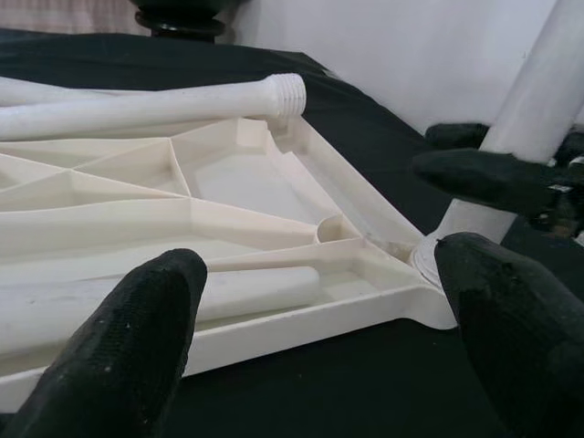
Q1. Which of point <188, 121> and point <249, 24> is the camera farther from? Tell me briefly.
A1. Point <249, 24>, by depth.

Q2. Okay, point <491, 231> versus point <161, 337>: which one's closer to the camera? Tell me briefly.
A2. Going with point <161, 337>.

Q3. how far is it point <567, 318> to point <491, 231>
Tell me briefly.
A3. ~18.0 cm

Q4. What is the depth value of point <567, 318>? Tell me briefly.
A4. Somewhere near 6.1 cm.

